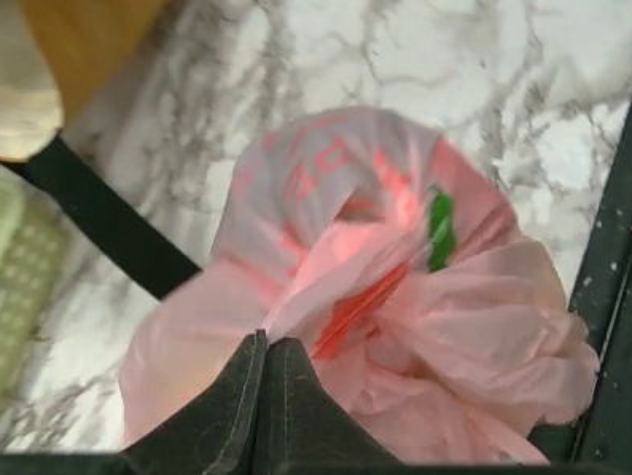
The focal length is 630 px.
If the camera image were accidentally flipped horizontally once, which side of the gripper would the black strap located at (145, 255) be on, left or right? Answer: right
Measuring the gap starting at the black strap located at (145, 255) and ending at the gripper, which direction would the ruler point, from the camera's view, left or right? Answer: right
